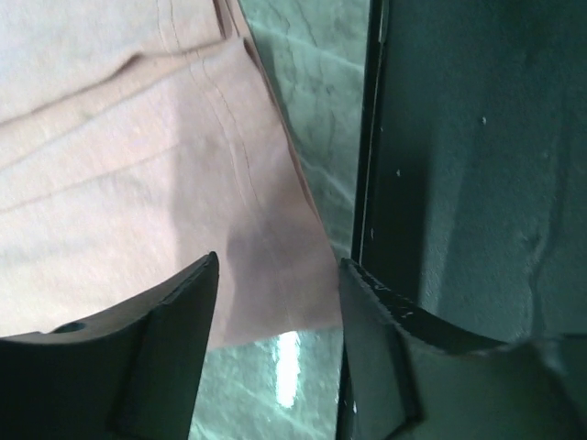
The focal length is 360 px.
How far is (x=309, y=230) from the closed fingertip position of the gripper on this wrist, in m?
0.02

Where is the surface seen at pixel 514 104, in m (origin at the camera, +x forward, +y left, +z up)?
(0.131, -0.082, 0.044)

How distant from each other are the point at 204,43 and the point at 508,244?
15.0 cm

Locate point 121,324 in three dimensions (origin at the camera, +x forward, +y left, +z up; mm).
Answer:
(76, 36, -22)

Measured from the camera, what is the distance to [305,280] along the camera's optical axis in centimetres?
15.9

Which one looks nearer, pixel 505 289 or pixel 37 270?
pixel 505 289

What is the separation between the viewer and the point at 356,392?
0.11 meters

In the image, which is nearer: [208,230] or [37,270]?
[208,230]

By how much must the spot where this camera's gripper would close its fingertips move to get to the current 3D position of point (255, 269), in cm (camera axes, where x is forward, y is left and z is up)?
(1.5, 1.1, -0.4)

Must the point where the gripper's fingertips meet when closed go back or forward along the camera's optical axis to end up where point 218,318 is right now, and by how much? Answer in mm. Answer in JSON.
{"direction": "forward", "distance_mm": 22}

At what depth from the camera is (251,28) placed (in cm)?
15.4

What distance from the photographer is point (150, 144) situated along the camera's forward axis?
0.562ft

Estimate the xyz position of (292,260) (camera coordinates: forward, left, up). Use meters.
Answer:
(0.160, 0.000, -0.017)

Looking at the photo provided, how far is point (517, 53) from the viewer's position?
0.423 ft

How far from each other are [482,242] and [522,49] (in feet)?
0.23

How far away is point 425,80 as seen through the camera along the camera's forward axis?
138mm

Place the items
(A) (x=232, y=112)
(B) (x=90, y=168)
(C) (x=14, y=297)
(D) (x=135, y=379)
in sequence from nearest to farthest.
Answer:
(D) (x=135, y=379) < (A) (x=232, y=112) < (B) (x=90, y=168) < (C) (x=14, y=297)

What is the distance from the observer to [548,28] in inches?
4.95

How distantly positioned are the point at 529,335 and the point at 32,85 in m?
0.26

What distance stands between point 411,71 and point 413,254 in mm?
72

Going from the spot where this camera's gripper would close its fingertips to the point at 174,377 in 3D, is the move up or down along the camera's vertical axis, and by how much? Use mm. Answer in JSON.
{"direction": "down", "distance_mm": 24}

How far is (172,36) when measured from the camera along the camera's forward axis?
0.16 metres

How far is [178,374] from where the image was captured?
10.0 centimetres

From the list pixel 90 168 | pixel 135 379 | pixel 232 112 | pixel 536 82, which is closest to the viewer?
pixel 135 379

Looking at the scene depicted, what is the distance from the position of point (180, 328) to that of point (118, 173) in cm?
10.8

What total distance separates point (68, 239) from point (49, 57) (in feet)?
0.31

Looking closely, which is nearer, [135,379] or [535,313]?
[135,379]
